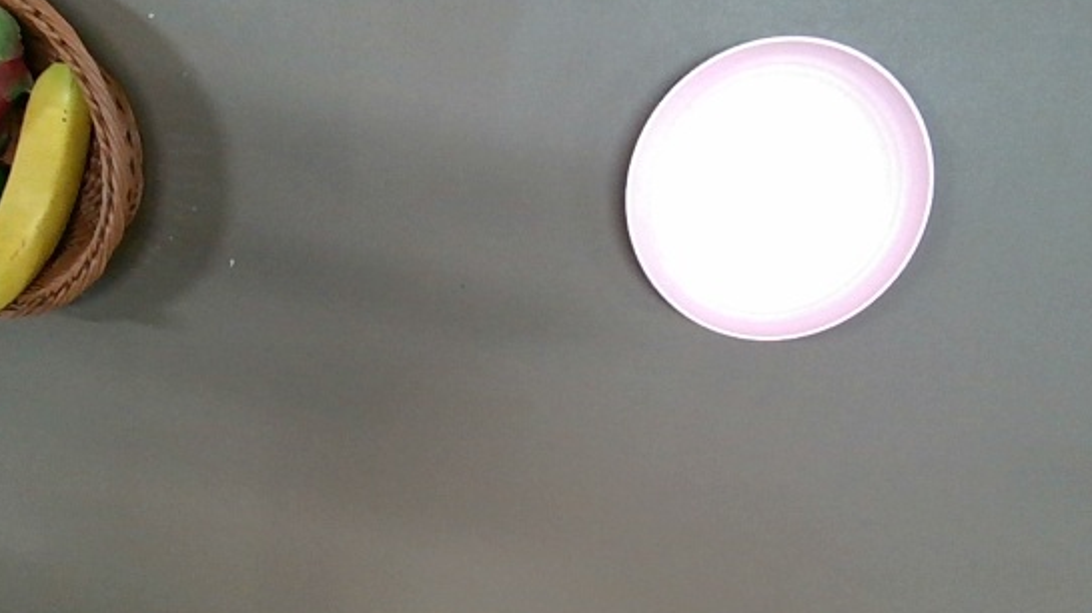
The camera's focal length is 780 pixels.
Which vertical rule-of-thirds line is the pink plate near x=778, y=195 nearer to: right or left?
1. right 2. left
1

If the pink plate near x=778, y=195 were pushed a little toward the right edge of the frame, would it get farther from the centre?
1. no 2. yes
2

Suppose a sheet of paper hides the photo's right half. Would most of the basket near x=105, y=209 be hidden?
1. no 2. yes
1

